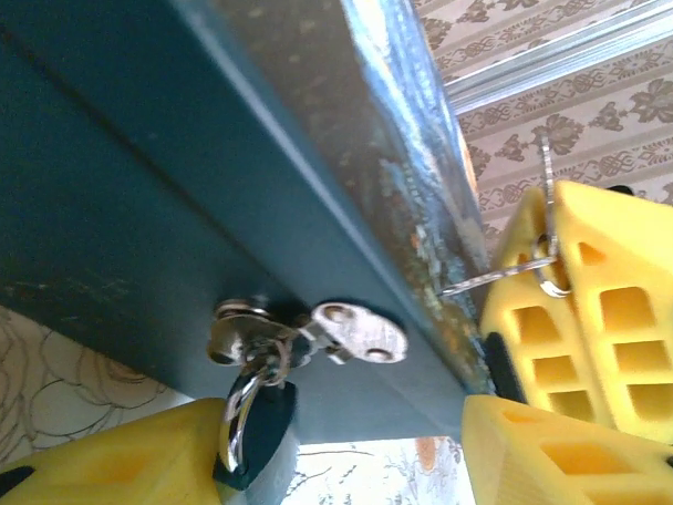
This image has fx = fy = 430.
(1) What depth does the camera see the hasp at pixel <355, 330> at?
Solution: About 7.1 cm from the camera.
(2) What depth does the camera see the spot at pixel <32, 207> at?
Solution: About 5.8 cm from the camera.
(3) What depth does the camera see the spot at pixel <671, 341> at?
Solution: About 8.9 cm from the camera.
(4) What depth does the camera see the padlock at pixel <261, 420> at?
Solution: About 8.2 cm from the camera.
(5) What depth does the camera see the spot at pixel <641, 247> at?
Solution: About 8.9 cm from the camera.
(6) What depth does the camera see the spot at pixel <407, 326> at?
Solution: About 7.1 cm from the camera.
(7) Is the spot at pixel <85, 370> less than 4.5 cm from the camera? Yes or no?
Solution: No
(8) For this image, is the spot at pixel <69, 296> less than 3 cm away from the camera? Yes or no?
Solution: No
